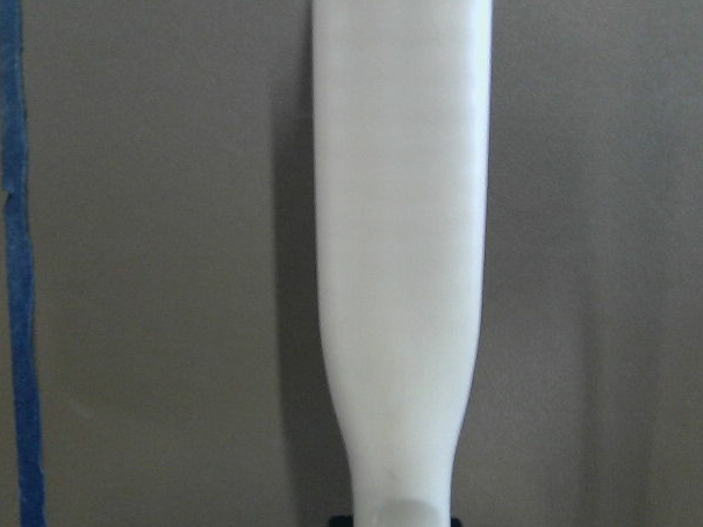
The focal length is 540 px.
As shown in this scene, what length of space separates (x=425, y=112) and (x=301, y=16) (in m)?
0.107

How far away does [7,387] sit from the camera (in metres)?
0.200

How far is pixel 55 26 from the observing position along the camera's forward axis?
18.9 cm

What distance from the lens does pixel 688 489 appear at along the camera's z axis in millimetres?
199

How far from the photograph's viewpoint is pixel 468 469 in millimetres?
200

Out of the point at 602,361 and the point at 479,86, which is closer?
the point at 479,86

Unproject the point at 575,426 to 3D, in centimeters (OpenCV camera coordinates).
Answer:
(8.2, 6.0, 19.8)

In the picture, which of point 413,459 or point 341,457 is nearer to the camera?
point 413,459

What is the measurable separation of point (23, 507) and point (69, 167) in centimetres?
13.1

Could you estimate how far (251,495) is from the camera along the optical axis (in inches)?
7.98

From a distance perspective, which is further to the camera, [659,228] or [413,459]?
[659,228]

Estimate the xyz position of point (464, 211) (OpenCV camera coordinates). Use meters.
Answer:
(0.022, -0.010, 0.106)

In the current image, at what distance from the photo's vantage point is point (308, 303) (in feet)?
0.643

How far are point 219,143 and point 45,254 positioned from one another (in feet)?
0.250

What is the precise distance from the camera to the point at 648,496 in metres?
0.199

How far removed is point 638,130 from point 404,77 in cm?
12.6

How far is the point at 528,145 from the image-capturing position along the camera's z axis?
0.622 ft

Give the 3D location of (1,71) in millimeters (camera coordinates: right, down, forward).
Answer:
(-125, -69, 190)

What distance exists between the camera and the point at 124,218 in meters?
0.195

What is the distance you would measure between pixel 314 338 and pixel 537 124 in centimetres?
11.0

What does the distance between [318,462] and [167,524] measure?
6.3 cm
